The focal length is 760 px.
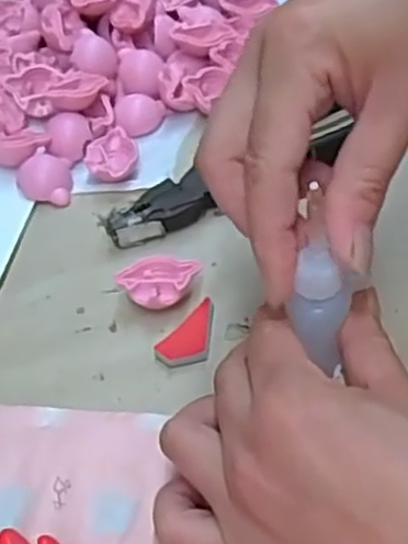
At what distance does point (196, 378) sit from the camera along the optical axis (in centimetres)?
31.3

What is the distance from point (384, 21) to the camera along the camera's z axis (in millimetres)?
242

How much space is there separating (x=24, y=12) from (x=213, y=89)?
135 millimetres

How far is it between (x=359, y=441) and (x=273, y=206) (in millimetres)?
80

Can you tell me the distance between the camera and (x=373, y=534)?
0.206 m

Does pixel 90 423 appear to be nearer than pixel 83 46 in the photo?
Yes

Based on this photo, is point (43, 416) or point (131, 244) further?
point (131, 244)

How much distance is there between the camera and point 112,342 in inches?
13.12

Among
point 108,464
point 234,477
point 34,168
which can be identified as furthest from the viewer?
point 34,168

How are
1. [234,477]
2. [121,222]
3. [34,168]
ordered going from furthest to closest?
[34,168] > [121,222] > [234,477]

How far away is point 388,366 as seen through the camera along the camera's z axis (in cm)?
26.1

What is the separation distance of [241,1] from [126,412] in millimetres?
308

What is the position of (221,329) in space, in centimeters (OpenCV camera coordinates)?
(0.7, 2.5, 33.0)

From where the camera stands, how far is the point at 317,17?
0.242m

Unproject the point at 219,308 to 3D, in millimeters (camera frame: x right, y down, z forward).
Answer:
(7, 17, 338)

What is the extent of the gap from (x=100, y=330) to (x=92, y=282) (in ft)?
0.102

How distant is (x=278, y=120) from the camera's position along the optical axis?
244 millimetres

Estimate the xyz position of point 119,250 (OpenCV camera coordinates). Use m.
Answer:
(-0.042, -0.010, 0.373)

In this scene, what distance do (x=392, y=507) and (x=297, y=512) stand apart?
0.094 ft

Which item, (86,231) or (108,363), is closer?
(108,363)

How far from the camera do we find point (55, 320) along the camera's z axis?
347mm

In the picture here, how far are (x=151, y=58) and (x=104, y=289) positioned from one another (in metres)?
0.162

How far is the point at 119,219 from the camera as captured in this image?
0.368m
